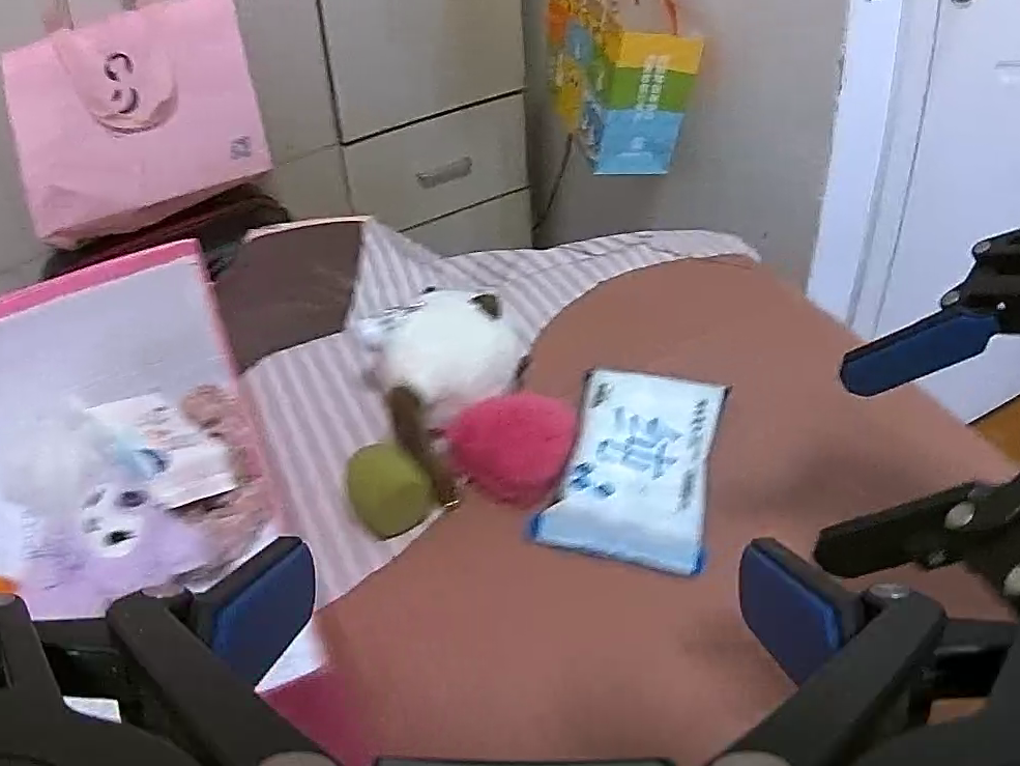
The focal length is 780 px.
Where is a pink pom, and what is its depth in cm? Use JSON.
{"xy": [513, 442], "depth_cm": 37.9}
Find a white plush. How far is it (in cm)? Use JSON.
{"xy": [438, 348], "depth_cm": 39.6}
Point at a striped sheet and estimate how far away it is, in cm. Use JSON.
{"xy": [317, 404], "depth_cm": 45.0}
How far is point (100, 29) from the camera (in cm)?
78.6
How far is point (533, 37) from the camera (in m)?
1.212
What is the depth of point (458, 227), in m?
1.356
